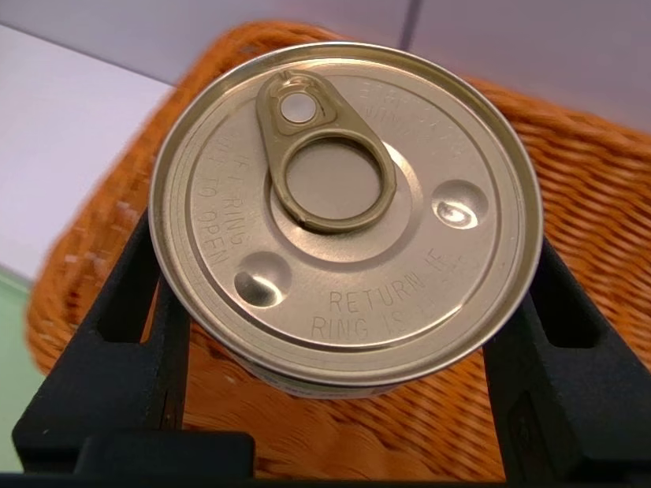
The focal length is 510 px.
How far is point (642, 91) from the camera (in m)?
0.217
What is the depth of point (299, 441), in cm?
20.4
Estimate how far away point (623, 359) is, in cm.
7.7
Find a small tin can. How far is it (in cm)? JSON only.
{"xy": [346, 195], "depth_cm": 8.6}
